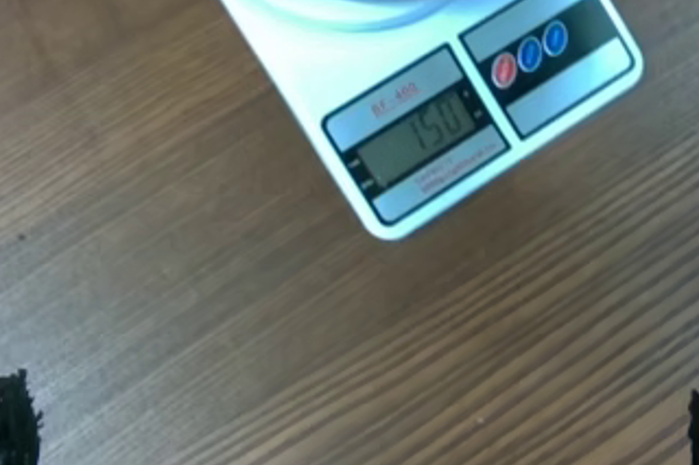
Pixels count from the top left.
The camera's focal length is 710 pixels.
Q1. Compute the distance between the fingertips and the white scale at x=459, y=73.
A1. 23.7 centimeters

